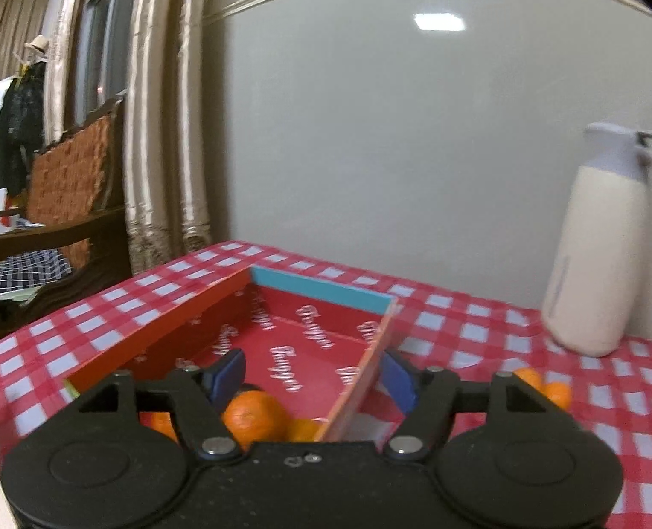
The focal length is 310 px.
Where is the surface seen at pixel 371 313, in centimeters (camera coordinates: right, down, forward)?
(4.4, 4.7, 30.2)

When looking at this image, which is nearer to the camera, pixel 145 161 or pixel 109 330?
pixel 109 330

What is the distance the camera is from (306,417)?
219mm

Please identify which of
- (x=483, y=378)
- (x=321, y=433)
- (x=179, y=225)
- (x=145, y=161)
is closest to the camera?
(x=321, y=433)

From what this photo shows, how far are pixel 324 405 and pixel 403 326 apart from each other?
15.2cm

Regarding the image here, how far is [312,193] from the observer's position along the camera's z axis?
1.859 feet

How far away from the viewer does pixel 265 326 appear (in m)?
0.334

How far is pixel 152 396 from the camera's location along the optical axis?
0.245 feet

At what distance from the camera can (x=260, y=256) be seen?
1.778ft

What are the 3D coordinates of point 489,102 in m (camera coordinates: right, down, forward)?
(0.235, -0.234, 0.370)

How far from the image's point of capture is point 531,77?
1.057 ft

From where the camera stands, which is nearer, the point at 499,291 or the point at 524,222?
the point at 524,222

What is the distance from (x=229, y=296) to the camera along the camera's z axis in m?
0.317

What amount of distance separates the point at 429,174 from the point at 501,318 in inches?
9.20

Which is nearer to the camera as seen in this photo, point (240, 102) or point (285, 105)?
point (285, 105)

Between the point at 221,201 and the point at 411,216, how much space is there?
1.412ft

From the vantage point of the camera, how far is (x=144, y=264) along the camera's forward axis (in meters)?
0.638

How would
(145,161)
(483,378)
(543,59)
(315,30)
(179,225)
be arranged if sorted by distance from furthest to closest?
(179,225) > (145,161) > (315,30) > (543,59) > (483,378)

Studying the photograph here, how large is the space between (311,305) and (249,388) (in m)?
0.136

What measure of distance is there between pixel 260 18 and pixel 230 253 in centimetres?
49.6

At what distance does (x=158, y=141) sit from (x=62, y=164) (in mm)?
806

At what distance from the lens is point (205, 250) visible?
0.561 metres

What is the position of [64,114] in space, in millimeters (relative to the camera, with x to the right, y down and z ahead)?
(-1470, -888, 1191)
